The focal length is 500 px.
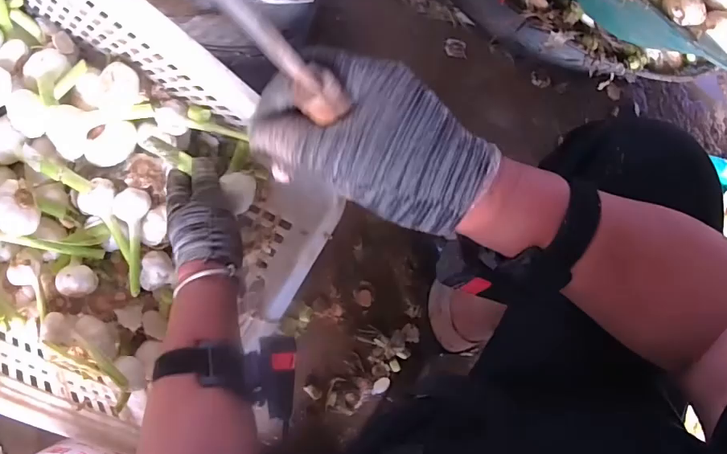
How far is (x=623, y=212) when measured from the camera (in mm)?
263

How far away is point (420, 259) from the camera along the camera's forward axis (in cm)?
71.1

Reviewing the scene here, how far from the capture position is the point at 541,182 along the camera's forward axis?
25.9cm

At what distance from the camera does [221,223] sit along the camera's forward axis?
0.497m

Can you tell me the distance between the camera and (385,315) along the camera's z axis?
69.7 cm

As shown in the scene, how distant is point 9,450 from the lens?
606 millimetres

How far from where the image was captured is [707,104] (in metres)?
0.805

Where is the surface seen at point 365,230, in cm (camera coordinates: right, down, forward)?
(0.3, 0.4, 69.2)

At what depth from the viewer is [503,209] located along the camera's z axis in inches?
10.11

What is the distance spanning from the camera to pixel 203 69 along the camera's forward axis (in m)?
0.399
